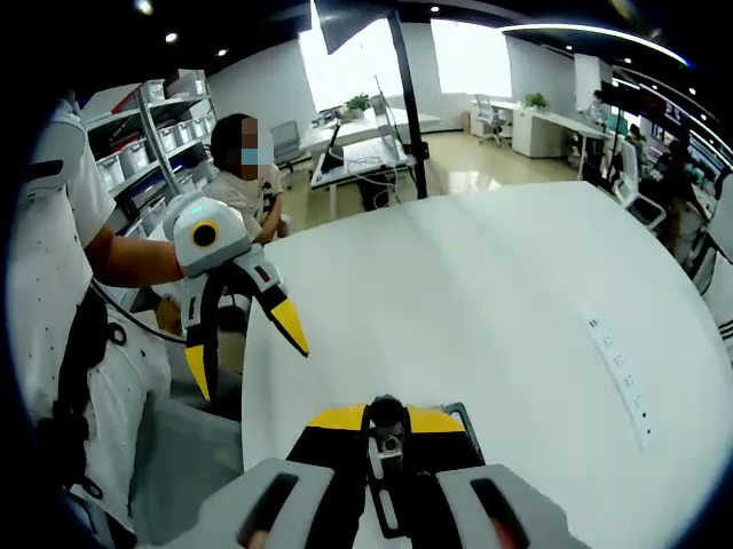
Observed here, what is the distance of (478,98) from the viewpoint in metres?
2.714

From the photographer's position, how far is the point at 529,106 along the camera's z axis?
2.424 metres

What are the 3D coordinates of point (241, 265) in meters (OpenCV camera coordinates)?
(-0.131, -0.023, 0.202)

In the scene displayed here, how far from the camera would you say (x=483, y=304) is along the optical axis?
367 mm

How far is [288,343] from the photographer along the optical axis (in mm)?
376

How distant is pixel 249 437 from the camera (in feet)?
0.889

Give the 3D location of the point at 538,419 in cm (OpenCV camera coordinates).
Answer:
(20.6, 16.7, 23.3)

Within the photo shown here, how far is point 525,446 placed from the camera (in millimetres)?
215

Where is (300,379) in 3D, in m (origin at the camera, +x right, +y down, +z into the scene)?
(-0.117, 0.132, 0.330)

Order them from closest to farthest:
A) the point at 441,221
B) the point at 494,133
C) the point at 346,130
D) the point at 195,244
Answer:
the point at 195,244 → the point at 441,221 → the point at 346,130 → the point at 494,133

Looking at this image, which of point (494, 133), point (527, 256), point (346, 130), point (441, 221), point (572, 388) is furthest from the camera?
point (494, 133)

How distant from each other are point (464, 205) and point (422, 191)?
242 mm

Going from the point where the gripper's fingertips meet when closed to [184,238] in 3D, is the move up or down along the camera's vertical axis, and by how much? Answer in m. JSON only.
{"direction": "up", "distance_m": 0.108}

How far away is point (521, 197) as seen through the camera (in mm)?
569

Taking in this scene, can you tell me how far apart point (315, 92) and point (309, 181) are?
1606 mm

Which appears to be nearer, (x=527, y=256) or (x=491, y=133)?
(x=527, y=256)

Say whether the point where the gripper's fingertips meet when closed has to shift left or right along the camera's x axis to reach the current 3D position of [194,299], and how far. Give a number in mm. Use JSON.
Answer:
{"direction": "left", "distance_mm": 178}

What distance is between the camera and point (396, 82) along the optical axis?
271.0cm

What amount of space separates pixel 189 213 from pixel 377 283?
12.87 inches

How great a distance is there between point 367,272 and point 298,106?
3814mm

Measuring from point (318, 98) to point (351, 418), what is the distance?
161.72 inches

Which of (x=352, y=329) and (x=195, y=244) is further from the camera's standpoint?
(x=352, y=329)

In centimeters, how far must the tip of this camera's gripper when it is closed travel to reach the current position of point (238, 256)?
19.2

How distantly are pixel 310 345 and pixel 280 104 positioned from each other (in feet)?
13.068

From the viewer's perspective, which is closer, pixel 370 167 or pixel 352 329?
pixel 352 329

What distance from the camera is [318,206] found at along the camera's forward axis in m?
2.246

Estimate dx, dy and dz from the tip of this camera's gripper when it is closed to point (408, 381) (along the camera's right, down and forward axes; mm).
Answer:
(34, 60, 181)
